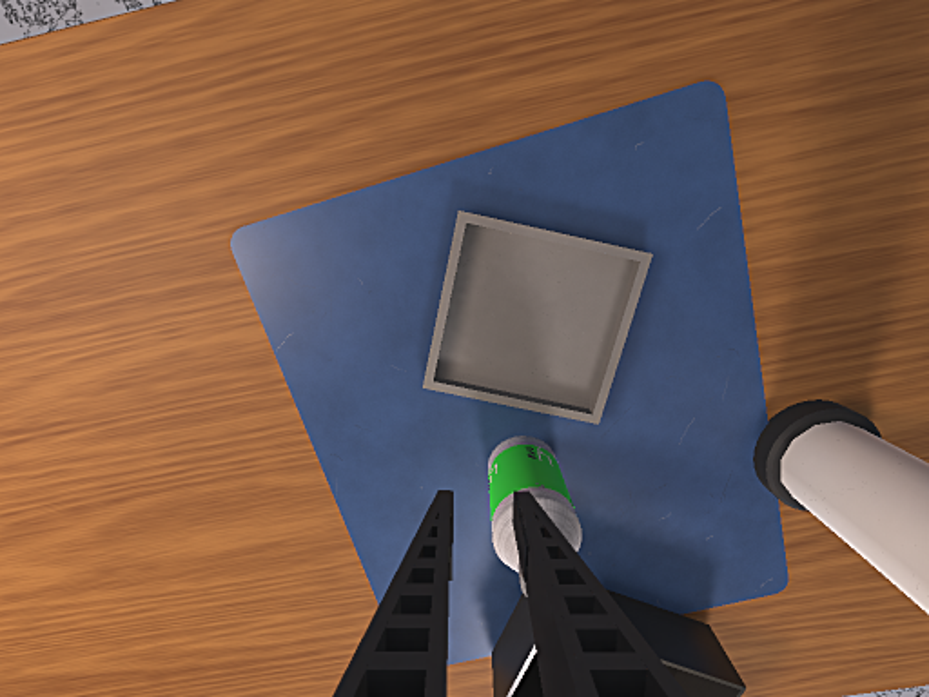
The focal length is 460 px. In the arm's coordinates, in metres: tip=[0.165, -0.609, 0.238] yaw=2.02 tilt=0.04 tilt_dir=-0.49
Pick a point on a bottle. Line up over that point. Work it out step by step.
Bottle: at (536, 476)
Spot straight below the gripper: (476, 346)
Offset right in the picture ≈ 0.042 m
Offset up in the picture ≈ -0.076 m
Picture right, in the arm's axes = (cos(yaw), sin(yaw)) = (cos(2.02), sin(2.02)) = (-0.434, 0.901)
Picture up, in the arm's axes = (-sin(yaw), cos(yaw)) = (-0.901, -0.434)
Move = offset right × picture right + offset up × picture up = 0.042 × (-0.434, 0.901) + (-0.076) × (-0.901, -0.434) = (0.050, 0.071) m
Goal = tip + move = (0.165, -0.609) + (0.050, 0.071) = (0.215, -0.538) m
Distance to move = √(0.050² + 0.071²) = 0.087 m
Lined up already (within 0.02 m)? 0.087 ≥ 0.02, so no
